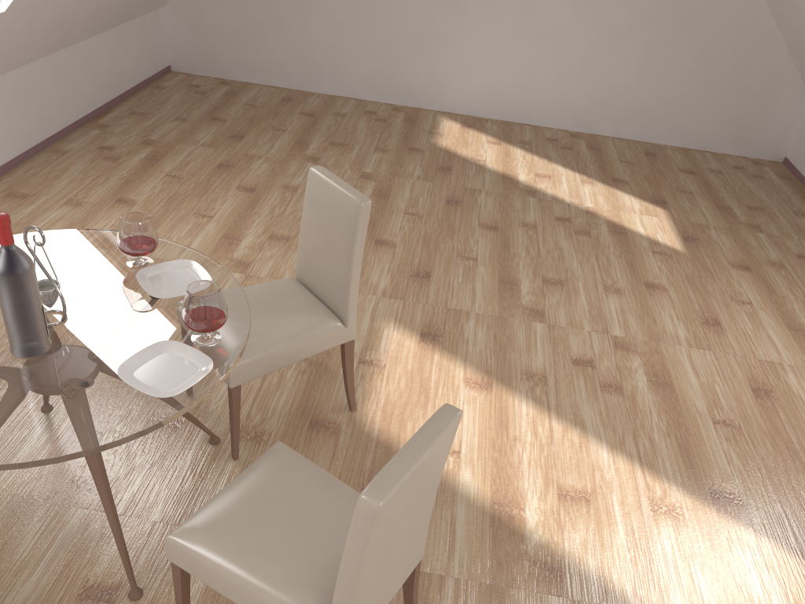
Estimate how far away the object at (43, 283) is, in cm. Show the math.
Edges: (31, 225), (59, 324)
True span ≈ 30.5 cm
Span in the image = √((59 − 31)² + (324 − 225)²) = 103 px
Focal length ≈ 700 px
Depth = focal length × true span / span in the image = 700 × 30.5 / 103 = 207.3 cm
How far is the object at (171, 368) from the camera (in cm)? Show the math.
Edges: (117, 372), (213, 365)
True span ≈ 27.3 cm
Span in the image = √((213 − 117)² + (372 − 365)²) = 96 px
Depth = focal length × true span / span in the image = 700 × 27.3 / 96 = 199.1 cm
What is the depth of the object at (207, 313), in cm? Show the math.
Edges: (205, 279), (205, 346)
True span ≈ 20.1 cm
Span in the image = 346 − 279 = 67 px
Depth = focal length × true span / span in the image = 700 × 20.1 / 67 = 210.0 cm
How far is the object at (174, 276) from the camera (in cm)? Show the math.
Edges: (140, 285), (207, 272)
True span ≈ 23.4 cm
Span in the image = √((207 − 140)² + (285 − 272)²) = 68 px
Depth = focal length × true span / span in the image = 700 × 23.4 / 68 = 240.9 cm
